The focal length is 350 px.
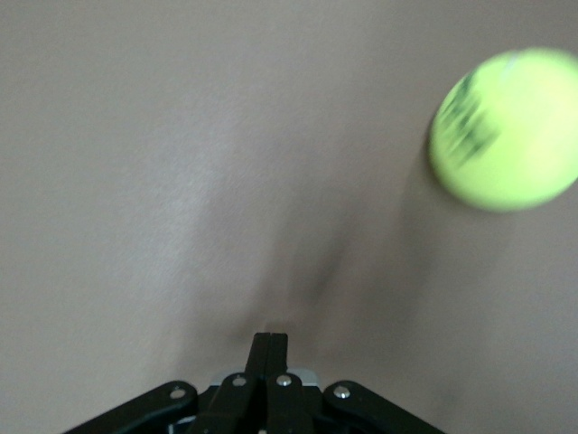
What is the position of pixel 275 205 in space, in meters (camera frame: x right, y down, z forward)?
(-0.008, -0.008, 0.176)

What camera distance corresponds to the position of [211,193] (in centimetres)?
17.3

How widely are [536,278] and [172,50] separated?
0.728 ft

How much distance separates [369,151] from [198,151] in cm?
8.6

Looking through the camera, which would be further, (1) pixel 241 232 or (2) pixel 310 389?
(1) pixel 241 232

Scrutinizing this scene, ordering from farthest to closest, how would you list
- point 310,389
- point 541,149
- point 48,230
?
point 48,230 > point 541,149 > point 310,389

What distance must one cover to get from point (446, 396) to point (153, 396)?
149 mm

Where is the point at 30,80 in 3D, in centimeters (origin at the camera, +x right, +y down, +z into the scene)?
(-12.6, -6.7, 16.7)

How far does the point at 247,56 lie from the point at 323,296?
126 mm

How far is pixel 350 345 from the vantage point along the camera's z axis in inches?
7.02

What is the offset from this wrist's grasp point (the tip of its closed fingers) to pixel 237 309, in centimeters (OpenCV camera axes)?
(-1.6, -1.8, 1.0)

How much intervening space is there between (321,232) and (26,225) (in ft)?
0.470

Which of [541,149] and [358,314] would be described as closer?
[541,149]

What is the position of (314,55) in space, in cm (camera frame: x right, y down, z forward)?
(1.2, -8.4, 17.7)

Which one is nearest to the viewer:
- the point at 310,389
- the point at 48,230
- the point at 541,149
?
the point at 310,389

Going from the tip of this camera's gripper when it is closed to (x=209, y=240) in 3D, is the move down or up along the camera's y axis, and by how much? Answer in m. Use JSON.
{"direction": "up", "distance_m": 0.053}

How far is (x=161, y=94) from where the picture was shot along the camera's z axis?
172 millimetres

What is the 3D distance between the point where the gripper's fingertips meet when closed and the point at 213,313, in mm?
34

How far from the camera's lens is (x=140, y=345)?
0.171 meters

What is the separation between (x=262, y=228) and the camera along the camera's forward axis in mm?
175

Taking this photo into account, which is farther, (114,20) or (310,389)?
(114,20)

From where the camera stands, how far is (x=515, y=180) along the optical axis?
15.6 cm

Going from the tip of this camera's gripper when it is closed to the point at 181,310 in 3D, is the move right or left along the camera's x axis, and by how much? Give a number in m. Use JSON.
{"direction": "left", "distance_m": 0.044}

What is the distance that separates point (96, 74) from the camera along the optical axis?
16.9 centimetres

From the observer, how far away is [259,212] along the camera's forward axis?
175 millimetres

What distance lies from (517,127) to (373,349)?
12.3 centimetres

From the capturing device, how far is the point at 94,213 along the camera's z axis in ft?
0.557
